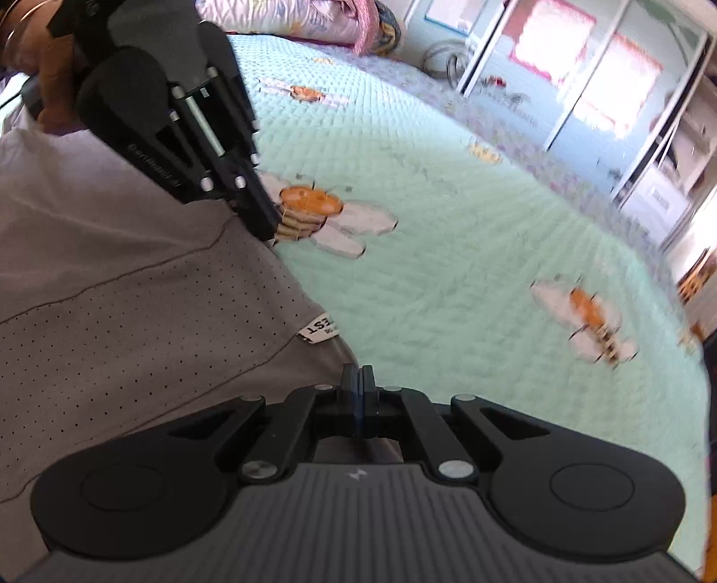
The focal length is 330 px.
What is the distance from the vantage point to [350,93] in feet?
2.01

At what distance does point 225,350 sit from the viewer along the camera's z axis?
0.483 ft

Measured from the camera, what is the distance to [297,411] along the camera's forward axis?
0.08 metres

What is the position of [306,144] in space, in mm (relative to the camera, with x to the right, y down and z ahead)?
(-66, -175, 360)

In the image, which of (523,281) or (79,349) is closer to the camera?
(79,349)

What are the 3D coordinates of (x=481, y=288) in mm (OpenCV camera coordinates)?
(104, -5, 281)

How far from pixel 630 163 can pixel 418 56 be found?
174.9 centimetres

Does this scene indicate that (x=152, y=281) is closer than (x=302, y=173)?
Yes

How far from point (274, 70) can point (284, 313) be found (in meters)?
0.68

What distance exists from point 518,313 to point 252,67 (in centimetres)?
70.1

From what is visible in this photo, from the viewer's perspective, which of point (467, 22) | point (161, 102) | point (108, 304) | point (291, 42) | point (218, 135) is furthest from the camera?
point (467, 22)

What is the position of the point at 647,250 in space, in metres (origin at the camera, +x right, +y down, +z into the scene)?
(0.923, -0.143, 0.784)

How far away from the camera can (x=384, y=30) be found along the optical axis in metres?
1.23

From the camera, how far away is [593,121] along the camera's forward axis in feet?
5.08

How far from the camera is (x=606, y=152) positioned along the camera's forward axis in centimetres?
157.4

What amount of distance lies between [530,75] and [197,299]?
2425 mm

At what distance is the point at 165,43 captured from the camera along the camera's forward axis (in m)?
0.10

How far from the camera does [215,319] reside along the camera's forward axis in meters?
0.15

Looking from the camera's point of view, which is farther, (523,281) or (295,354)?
(523,281)

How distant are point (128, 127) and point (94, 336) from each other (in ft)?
0.34

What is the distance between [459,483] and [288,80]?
2.321 ft

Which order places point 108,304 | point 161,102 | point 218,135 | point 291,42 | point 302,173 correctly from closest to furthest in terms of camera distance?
point 161,102 → point 108,304 → point 218,135 → point 302,173 → point 291,42

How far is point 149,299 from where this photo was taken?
0.15m
